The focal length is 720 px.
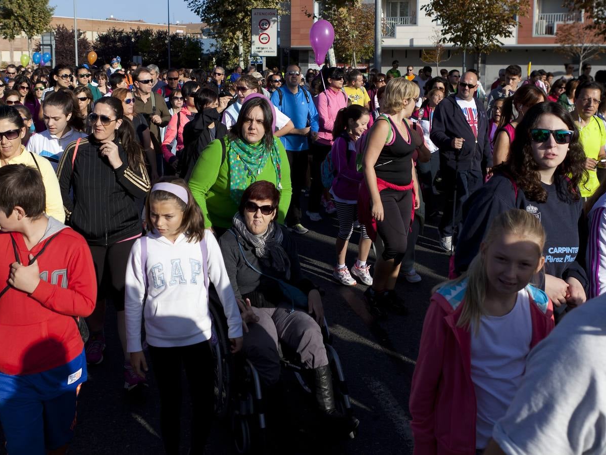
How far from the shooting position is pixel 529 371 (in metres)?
1.60

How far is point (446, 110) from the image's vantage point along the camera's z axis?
331 inches

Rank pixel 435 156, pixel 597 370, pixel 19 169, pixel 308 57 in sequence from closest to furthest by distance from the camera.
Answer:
pixel 597 370, pixel 19 169, pixel 435 156, pixel 308 57

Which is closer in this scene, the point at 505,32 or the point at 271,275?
the point at 271,275

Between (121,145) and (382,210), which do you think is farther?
(382,210)

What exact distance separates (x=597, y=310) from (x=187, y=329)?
95.0 inches

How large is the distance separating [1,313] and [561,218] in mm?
2597

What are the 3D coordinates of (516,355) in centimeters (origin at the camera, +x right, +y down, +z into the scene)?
(76, 46, 261)

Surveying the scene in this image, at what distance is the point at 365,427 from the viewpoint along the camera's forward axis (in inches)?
171

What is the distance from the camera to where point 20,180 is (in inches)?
123

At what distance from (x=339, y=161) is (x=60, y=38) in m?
67.3

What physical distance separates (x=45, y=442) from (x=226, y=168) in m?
2.23

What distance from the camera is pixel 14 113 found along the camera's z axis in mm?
4591

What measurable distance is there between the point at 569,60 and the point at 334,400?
46978 millimetres

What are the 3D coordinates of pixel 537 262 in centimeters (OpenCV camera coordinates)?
(84, 12, 261)

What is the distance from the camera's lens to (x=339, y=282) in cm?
713

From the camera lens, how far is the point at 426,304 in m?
6.58

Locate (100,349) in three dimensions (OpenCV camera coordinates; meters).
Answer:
(-1.49, 0.89, 5.25)

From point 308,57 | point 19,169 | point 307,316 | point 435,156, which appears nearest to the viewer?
point 19,169

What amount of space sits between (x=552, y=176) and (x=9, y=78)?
19.9m

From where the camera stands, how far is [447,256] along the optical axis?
26.6 feet

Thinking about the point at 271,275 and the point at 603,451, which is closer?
the point at 603,451

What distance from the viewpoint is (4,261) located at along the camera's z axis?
10.4ft
